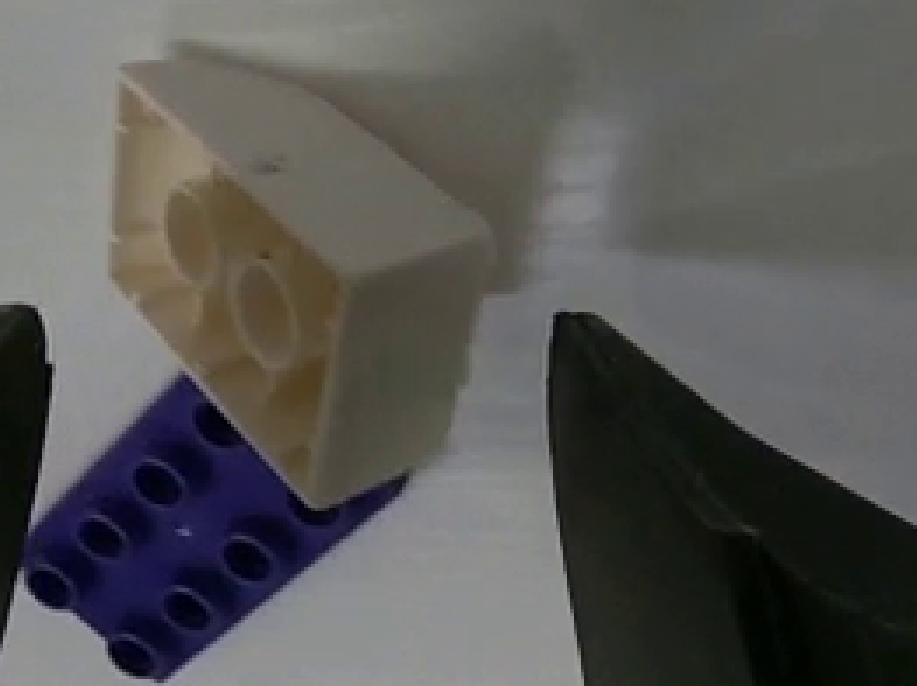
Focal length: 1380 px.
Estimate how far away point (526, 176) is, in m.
0.159
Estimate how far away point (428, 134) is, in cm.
16.1
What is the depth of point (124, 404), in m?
0.198
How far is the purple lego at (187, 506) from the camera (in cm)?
18.8
